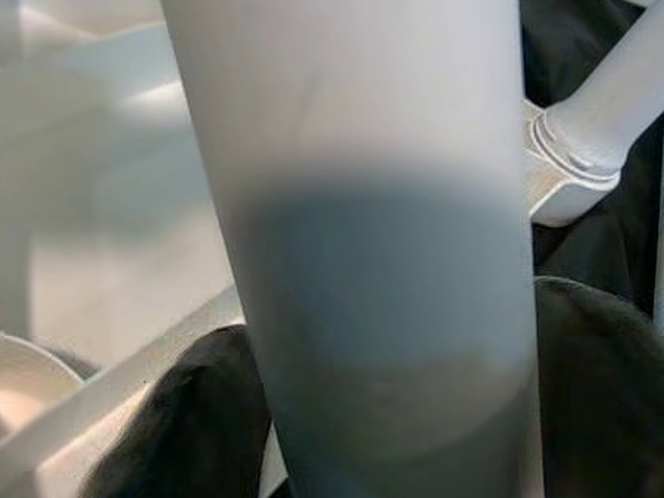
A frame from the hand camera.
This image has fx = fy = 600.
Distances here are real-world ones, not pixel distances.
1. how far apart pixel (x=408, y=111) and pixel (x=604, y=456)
4.3 cm.
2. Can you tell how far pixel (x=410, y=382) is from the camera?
6.8 cm.
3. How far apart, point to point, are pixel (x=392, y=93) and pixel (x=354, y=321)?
2.5 cm.
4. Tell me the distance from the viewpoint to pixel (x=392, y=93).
6.1 cm.
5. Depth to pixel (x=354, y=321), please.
6.6 cm.
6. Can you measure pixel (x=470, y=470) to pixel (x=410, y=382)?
1.6 cm.
